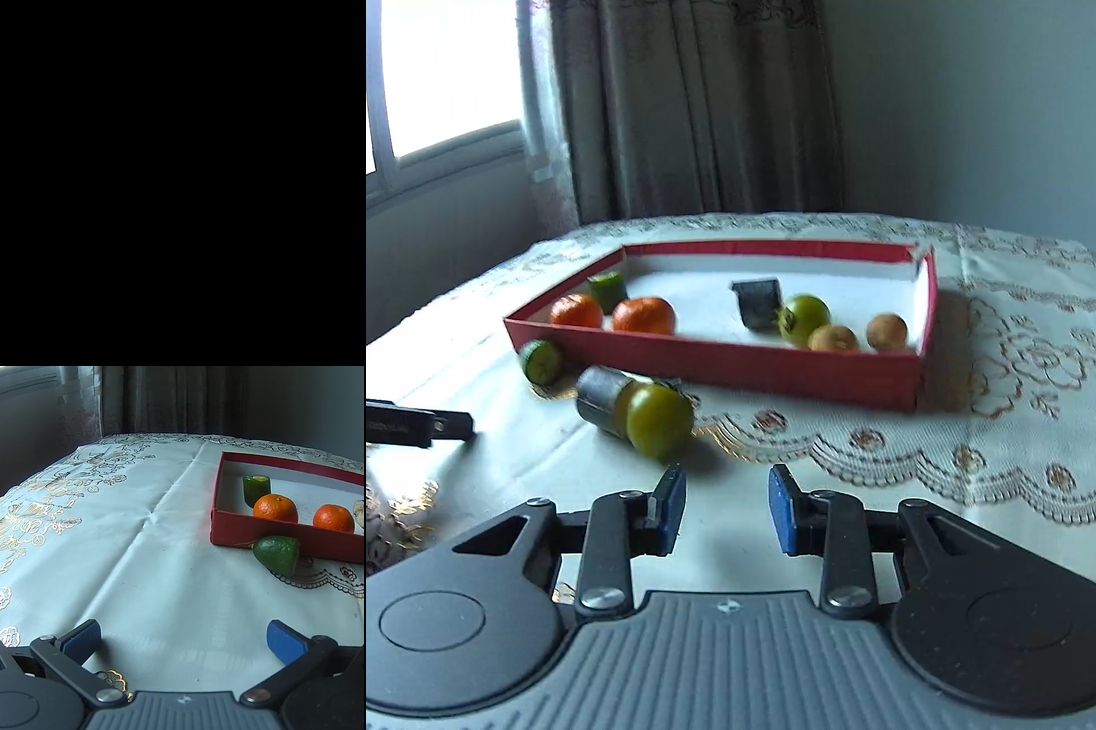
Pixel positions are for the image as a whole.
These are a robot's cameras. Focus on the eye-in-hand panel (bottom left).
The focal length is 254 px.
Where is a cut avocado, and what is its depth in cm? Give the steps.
Position in the image: (277, 554)
Edges: (272, 571), (277, 535)
Size in pixels = sqrt((277 - 272)^2 + (571 - 535)^2) = 36 px
True size: about 2.8 cm
Distance from the camera = focal length * true size / size in pixels = 254 * 2.8 / 36 = 19.8 cm
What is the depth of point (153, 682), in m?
0.126
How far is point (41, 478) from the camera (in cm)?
37.8
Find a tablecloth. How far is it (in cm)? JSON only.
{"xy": [123, 567], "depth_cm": 20.0}
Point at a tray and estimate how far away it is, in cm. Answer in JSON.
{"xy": [326, 547], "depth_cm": 19.6}
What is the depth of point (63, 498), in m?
0.304
